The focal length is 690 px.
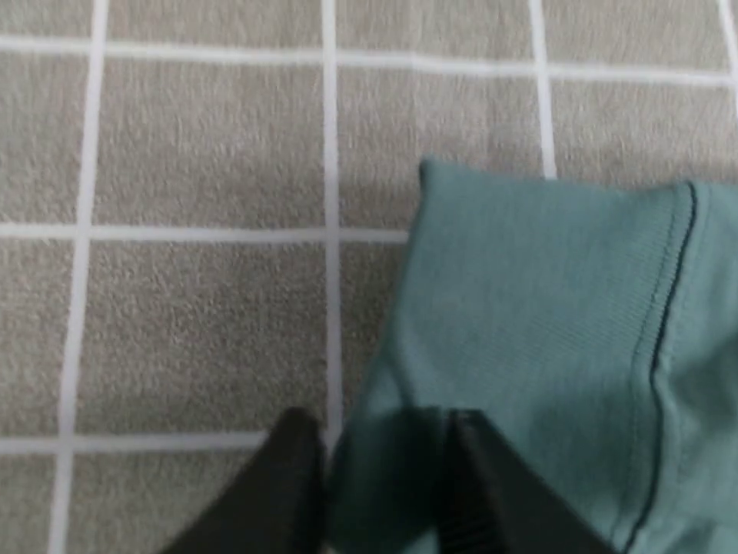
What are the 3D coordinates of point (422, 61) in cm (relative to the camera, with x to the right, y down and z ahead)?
(1.1, -4.6, 14.9)

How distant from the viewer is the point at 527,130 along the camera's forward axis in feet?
0.482

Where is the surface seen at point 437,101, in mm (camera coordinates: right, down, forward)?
(14, -37, 146)

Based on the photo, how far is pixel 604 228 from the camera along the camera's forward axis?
131 millimetres

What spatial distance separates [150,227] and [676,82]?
0.383ft

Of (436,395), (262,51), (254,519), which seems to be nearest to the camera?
(254,519)

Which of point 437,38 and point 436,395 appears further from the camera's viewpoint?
point 437,38

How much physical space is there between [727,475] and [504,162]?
2.84 inches

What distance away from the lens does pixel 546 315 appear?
0.410ft

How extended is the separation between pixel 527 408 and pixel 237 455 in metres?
0.051

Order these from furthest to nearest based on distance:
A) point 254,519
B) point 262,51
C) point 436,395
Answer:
point 262,51 > point 436,395 > point 254,519

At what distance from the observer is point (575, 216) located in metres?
0.131

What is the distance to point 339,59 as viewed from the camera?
146 mm

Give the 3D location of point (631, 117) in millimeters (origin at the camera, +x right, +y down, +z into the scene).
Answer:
(57, -34, 151)

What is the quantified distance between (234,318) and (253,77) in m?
0.051

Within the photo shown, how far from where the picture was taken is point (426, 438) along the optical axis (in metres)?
0.116

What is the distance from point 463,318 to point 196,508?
0.186 ft

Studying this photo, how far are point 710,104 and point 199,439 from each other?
129 millimetres

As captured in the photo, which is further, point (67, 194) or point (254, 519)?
point (67, 194)

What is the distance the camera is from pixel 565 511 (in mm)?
83

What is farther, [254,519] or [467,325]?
[467,325]

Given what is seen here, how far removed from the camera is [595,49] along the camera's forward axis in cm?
15.4

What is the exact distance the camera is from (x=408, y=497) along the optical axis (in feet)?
0.375
